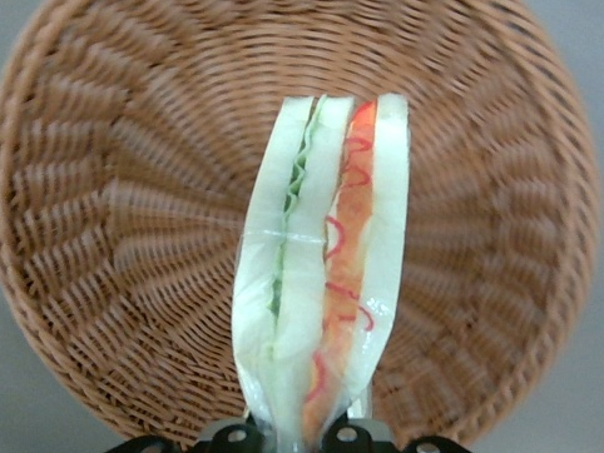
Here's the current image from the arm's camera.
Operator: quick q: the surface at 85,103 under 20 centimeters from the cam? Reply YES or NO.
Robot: NO
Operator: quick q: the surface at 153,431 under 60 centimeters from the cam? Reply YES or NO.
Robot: YES
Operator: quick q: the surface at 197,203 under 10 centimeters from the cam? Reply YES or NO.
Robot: NO
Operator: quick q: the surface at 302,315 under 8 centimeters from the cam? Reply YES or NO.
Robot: NO
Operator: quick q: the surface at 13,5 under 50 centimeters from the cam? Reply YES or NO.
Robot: YES
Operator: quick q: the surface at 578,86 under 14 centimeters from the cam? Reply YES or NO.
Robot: NO
